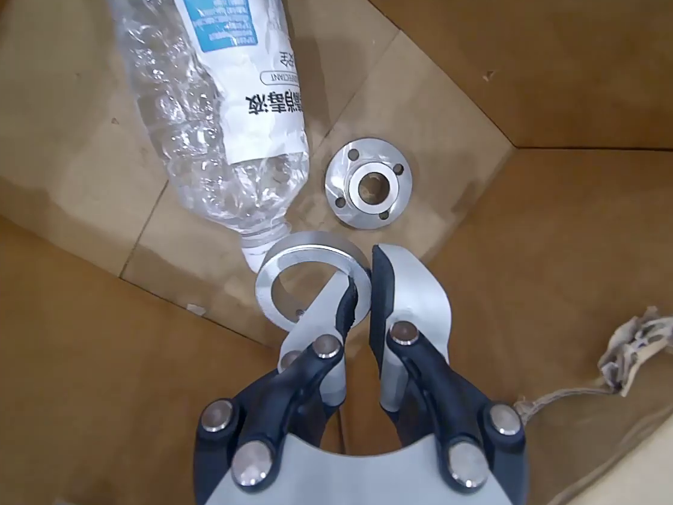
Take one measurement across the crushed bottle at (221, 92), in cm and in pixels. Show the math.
True span ≈ 7.6 cm
Edge pixels: (140, 112), (298, 75)
Span in pixels = √((298 - 140)² + (112 - 75)²) = 162 px
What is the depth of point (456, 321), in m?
0.172
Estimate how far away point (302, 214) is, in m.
0.197
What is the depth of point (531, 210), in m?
0.163
